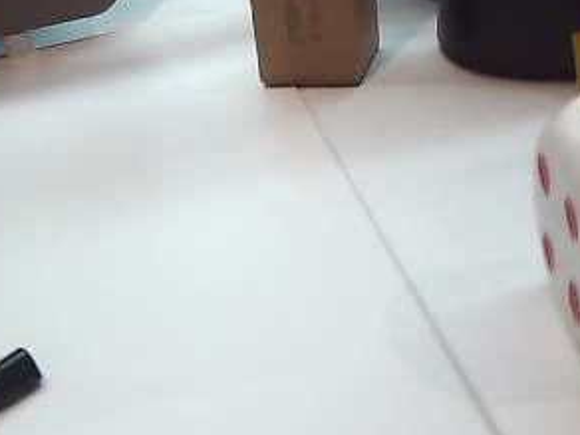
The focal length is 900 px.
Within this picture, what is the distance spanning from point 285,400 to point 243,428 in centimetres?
2.0

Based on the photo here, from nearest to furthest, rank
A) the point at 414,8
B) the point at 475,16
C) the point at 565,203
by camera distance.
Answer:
1. the point at 565,203
2. the point at 475,16
3. the point at 414,8

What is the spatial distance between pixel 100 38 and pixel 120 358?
45.7 cm

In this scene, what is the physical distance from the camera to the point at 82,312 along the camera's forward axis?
40.6cm

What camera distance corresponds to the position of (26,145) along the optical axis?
585mm

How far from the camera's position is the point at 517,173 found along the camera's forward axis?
1.530 ft

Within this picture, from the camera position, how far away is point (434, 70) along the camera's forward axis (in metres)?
0.60

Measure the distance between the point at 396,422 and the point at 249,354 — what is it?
0.07 meters

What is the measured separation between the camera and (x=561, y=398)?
32.5cm

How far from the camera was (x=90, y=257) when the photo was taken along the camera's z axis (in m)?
0.45

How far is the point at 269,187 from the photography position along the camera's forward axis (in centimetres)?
48.8

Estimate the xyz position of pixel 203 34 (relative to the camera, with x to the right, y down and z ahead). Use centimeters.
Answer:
(-7.0, -15.0, 73.5)

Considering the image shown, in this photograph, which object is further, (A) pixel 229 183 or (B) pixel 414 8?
(B) pixel 414 8

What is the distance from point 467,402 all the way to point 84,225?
23.8cm

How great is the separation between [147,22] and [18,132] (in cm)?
22.0

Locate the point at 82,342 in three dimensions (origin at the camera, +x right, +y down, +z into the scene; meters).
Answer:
(-0.090, 0.055, 0.387)

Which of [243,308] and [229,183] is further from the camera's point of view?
[229,183]

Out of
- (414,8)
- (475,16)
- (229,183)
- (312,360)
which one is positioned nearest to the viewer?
(312,360)

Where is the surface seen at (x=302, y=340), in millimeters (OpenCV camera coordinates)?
(5, 50, 369)

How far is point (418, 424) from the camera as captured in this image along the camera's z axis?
0.32 m

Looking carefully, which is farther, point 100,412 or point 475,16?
point 475,16

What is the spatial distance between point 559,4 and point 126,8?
43.1cm

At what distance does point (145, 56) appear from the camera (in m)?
0.71
